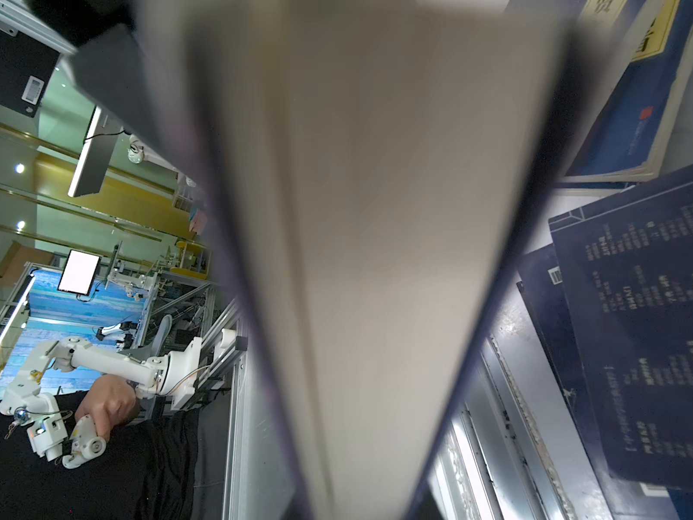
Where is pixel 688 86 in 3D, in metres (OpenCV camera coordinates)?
(0.222, -0.105, 0.177)

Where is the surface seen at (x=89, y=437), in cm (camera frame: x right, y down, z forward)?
(-57.1, 36.9, 68.1)

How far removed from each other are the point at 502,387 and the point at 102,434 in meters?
0.882

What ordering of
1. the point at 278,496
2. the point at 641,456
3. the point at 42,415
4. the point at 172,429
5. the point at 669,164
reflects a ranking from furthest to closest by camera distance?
1. the point at 172,429
2. the point at 42,415
3. the point at 669,164
4. the point at 641,456
5. the point at 278,496

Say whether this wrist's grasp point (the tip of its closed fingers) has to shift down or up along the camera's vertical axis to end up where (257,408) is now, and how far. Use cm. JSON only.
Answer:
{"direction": "down", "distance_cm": 19.8}

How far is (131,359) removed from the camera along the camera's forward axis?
794mm

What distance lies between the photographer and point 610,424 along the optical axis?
126mm

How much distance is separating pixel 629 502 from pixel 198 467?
2.715 feet

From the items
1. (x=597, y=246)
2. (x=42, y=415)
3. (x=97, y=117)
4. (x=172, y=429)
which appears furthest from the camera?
(x=172, y=429)

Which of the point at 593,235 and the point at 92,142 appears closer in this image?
the point at 593,235

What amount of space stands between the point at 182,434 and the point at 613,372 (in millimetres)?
998

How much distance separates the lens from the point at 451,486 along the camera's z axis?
0.206ft

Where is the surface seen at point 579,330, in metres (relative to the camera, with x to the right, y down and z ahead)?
(0.123, 0.035, 0.147)

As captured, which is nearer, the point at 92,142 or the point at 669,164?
the point at 669,164

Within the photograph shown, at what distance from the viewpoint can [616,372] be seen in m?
0.131

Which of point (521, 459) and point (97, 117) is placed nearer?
point (521, 459)

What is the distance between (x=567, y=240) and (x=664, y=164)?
3.42 inches

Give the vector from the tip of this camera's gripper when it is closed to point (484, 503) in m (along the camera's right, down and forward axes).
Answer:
(0.096, 0.116, 0.113)

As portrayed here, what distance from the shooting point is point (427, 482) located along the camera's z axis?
0.069 meters

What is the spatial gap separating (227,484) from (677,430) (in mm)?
639

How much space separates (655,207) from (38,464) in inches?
42.09

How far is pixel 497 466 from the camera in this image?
207 mm

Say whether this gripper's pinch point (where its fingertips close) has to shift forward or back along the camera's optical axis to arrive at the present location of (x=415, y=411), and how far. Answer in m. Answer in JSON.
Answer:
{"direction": "back", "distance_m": 0.052}

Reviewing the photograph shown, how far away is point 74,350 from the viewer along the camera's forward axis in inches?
27.70

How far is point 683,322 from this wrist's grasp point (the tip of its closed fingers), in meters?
0.148

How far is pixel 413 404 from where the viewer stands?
4.3 centimetres

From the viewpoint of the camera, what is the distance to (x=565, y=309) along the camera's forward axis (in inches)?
6.81
